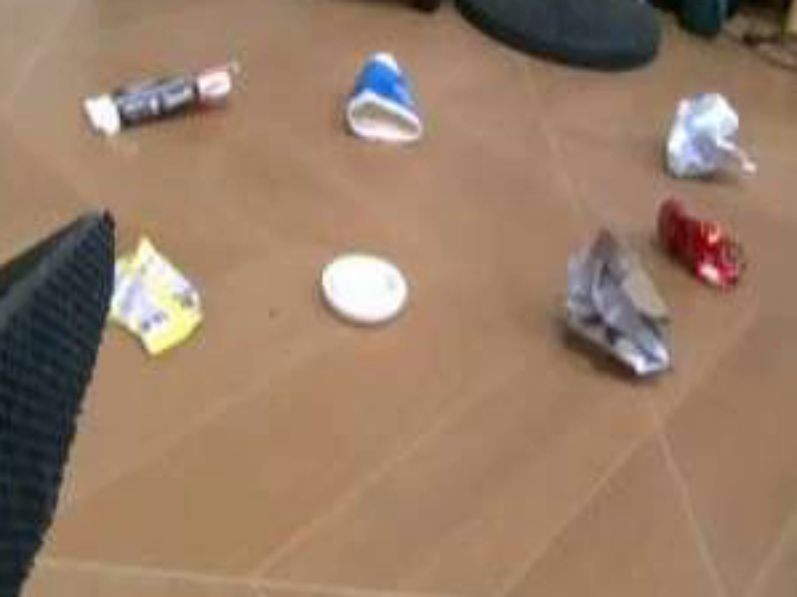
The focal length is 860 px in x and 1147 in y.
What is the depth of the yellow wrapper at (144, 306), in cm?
87.1
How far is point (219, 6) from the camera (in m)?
1.55
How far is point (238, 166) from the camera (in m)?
1.15
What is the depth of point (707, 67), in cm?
170.1
